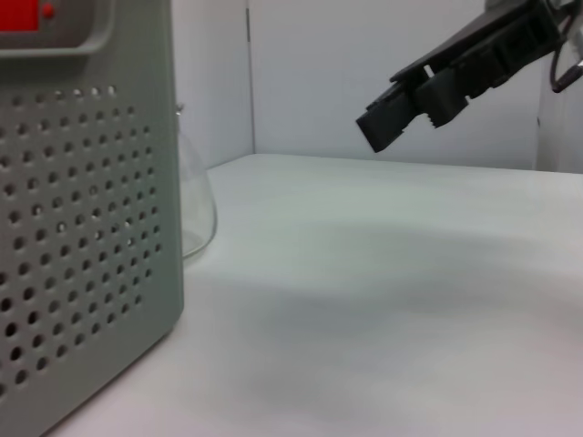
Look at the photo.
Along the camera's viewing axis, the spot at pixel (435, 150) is 29.3 in out.
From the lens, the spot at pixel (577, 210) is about 20.0 in away.
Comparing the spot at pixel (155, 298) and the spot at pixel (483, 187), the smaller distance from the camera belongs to the spot at pixel (155, 298).
